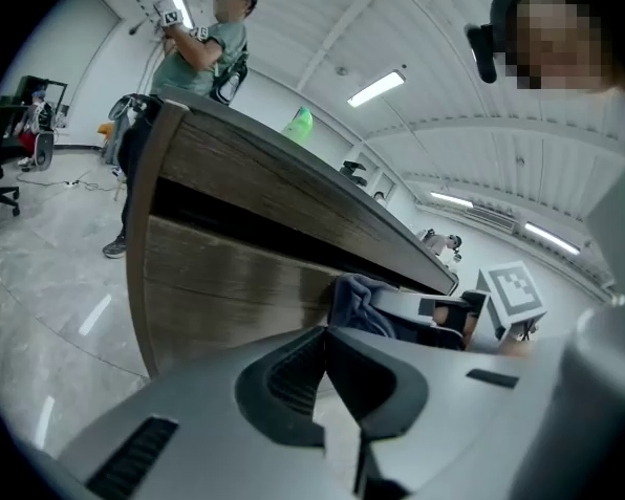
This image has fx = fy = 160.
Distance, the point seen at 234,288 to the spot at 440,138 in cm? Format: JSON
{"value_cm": 354.8}
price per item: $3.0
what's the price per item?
the price is $3.0 per item.
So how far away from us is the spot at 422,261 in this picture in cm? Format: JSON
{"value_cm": 25.9}
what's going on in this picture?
a gripper is in front of a dark wooden piece of furniture with a dark cloth by it, while a few people stand around in a bright room.
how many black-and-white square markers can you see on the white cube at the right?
just one
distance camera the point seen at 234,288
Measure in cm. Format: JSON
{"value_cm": 14.6}
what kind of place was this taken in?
a large indoor workspace
